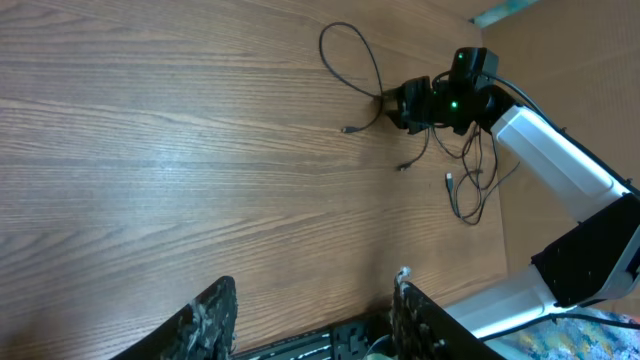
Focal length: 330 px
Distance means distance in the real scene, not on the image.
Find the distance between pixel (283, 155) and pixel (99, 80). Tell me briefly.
Somewhere around 287 mm.

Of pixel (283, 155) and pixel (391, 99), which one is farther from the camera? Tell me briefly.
Farther: pixel (391, 99)

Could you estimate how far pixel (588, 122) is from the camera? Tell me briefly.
Depth: 790 mm.

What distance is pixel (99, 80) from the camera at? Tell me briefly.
Maybe 433 mm.

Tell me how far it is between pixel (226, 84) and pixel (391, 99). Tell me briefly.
approx 340 mm

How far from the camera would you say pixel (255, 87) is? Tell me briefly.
Maybe 560 mm.

